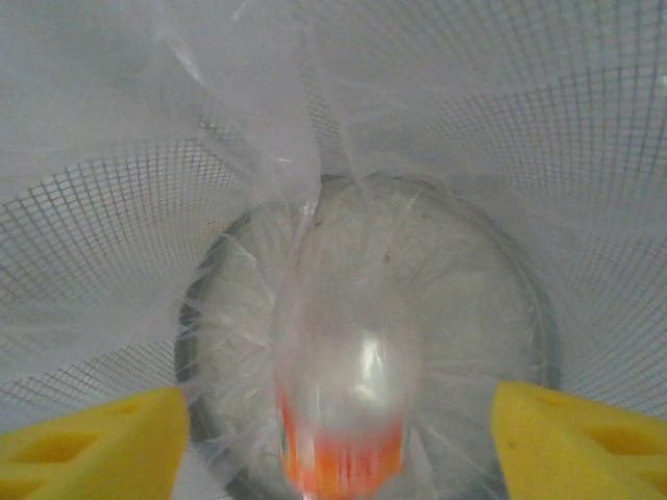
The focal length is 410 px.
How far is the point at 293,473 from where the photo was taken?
0.205 metres

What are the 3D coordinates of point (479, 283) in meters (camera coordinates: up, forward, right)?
(-0.018, 0.217, 0.077)

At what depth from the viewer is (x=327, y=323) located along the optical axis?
21.4 cm

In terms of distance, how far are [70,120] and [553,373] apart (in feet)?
1.072

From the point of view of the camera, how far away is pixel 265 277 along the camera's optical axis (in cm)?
24.3

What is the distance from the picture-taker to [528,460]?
78mm

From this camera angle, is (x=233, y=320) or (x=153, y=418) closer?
(x=153, y=418)

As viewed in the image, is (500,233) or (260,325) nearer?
(500,233)

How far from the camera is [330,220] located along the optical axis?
0.230 meters

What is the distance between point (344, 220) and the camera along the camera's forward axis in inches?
8.97

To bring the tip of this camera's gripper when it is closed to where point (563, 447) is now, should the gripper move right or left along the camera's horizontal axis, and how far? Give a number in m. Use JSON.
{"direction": "right", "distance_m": 0.037}

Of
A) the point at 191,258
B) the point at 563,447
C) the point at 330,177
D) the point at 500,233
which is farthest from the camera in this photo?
the point at 191,258

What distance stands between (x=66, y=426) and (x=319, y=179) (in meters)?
0.183

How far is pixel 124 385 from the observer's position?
255 millimetres

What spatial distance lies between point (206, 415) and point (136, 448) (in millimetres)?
193

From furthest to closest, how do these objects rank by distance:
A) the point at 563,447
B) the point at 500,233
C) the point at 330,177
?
the point at 330,177 > the point at 500,233 > the point at 563,447

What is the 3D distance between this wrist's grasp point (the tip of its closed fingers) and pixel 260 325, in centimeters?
15.7

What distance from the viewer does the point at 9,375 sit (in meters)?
0.249

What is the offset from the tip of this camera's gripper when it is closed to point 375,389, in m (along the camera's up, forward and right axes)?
(-0.032, 0.103, 0.019)

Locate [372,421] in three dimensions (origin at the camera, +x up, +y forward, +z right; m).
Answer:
(-0.081, 0.193, 0.018)

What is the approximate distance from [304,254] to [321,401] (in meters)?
0.080

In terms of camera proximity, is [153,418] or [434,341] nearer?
[153,418]

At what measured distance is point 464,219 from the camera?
0.217 metres

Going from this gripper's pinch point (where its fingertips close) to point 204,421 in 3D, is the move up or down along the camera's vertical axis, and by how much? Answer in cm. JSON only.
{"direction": "down", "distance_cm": 7.0}

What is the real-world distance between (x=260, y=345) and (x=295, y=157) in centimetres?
11.3

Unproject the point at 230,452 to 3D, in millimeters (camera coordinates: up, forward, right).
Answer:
(-124, 249, -64)

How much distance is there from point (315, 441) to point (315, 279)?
0.270ft
